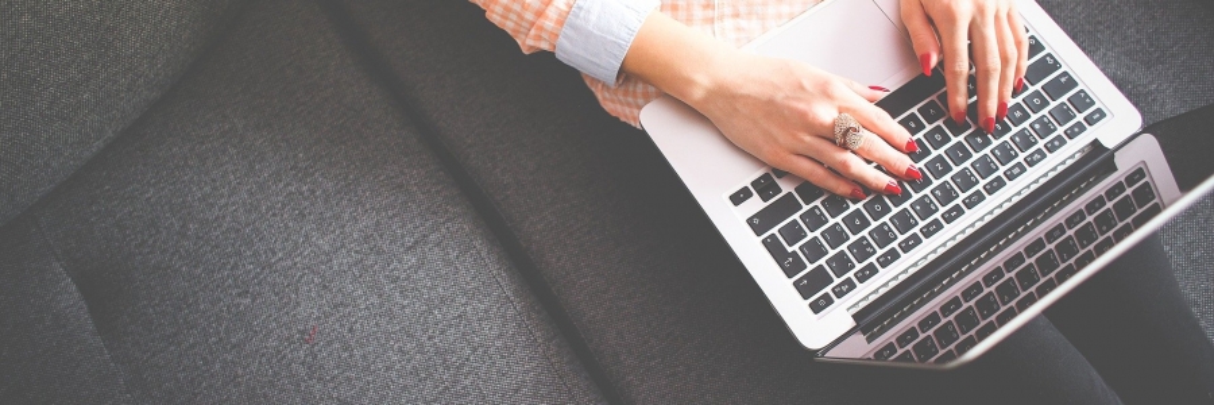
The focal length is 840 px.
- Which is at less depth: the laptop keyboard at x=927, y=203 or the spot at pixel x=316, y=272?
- It's the laptop keyboard at x=927, y=203.
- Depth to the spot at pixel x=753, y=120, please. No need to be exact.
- 65 cm from the camera.
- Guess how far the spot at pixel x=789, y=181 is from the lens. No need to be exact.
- Roughly 65 cm.
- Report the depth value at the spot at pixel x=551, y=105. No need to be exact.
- 80 cm, roughly.
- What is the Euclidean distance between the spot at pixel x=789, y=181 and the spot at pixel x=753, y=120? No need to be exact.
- ~5 cm
